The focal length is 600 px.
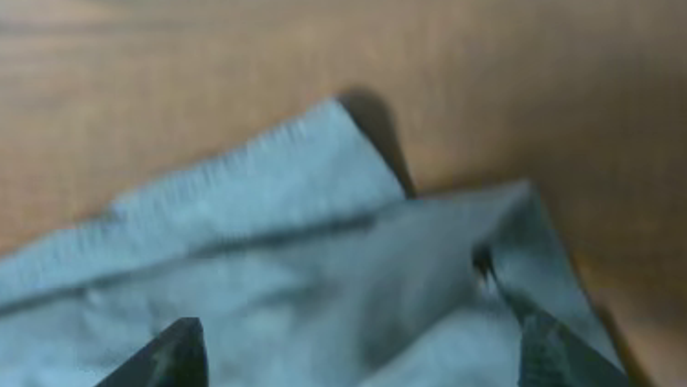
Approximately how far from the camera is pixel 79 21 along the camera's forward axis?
0.965 ft

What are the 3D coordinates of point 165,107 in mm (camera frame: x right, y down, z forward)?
(-77, -38, 260)

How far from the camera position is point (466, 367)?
0.190m

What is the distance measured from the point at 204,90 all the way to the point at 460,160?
116 mm

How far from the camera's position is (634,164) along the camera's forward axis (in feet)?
0.600

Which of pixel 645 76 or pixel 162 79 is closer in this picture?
pixel 645 76

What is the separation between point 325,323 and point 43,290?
0.133m

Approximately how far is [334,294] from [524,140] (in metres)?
0.084

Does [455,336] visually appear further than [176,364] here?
Yes

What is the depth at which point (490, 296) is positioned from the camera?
191mm

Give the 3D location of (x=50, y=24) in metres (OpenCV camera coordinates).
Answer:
(-0.150, -0.087, 0.302)

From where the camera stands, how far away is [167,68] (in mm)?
265

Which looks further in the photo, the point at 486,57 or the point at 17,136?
the point at 17,136

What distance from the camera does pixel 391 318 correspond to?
202 mm

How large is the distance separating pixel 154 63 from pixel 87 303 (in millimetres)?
107

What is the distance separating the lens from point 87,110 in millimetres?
277

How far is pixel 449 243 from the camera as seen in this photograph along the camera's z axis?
0.655 ft

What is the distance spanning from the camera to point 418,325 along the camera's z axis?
198 millimetres

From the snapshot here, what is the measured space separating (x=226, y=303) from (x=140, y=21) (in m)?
0.143

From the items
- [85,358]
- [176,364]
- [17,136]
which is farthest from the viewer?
[17,136]

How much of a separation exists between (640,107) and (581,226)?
0.141 ft

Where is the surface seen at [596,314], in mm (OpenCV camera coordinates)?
(76, 36, 178)

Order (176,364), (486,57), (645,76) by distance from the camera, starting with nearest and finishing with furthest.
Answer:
(176,364)
(645,76)
(486,57)
